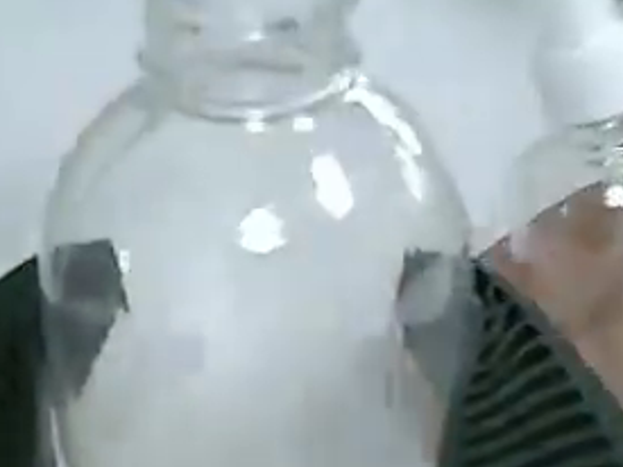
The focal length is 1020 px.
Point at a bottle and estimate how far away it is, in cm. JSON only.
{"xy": [259, 270], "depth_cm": 9.7}
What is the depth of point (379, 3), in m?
0.511
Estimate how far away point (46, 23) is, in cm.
53.6
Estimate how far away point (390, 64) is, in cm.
45.4
